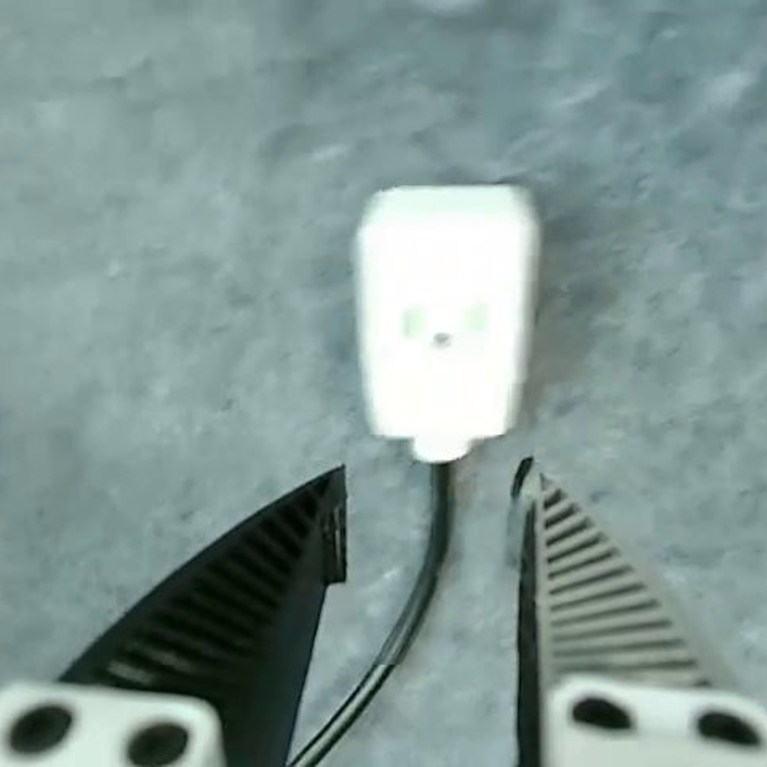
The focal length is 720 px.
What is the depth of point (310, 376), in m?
0.165
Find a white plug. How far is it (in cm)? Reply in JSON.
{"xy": [448, 254], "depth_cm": 12.6}
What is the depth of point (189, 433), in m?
0.174
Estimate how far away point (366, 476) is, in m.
0.175
